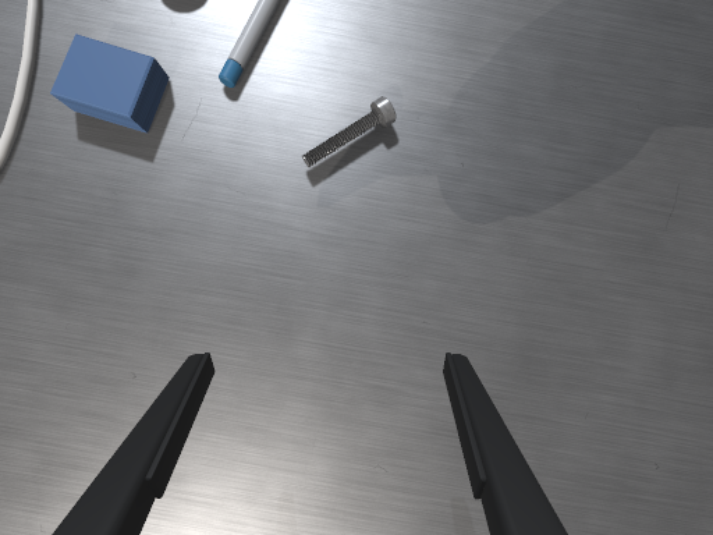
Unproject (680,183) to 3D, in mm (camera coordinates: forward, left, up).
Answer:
(215, -188, 49)

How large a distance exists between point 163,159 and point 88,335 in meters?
0.10

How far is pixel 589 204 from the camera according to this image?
212 millimetres

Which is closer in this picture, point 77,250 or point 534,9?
point 77,250

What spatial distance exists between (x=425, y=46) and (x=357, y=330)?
171mm

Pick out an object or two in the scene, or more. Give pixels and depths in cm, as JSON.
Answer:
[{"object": "block", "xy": [110, 82], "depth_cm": 19.1}, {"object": "bolt", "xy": [354, 131], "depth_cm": 20.1}]

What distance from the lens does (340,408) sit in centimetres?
19.5

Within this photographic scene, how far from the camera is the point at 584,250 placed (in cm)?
20.9

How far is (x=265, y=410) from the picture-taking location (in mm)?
194

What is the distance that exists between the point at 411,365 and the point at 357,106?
0.15m

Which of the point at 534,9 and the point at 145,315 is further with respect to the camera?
the point at 534,9

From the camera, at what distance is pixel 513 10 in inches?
8.84

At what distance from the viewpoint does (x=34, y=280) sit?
19.7cm

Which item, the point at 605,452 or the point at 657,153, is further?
the point at 657,153

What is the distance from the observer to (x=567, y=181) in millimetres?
213

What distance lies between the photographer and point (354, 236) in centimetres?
20.6

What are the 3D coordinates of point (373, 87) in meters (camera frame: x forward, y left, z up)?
(0.216, -0.010, 0.105)

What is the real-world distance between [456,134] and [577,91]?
78mm
